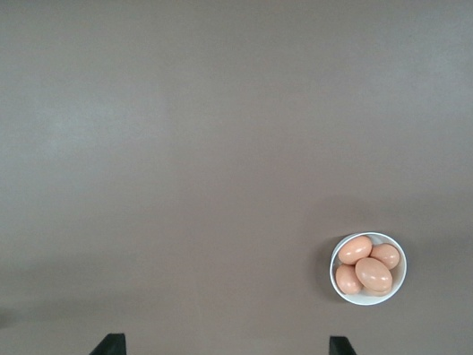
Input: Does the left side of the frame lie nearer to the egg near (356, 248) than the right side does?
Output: no
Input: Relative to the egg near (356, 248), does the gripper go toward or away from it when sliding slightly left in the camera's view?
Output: away from
